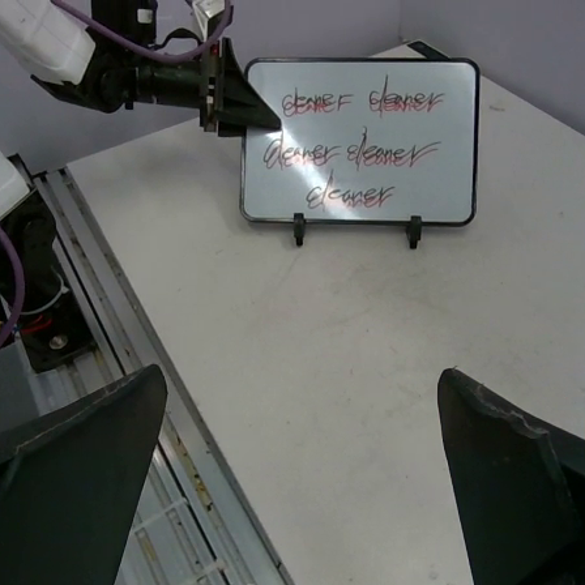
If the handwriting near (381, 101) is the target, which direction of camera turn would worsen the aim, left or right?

left

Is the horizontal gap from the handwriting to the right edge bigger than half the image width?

no

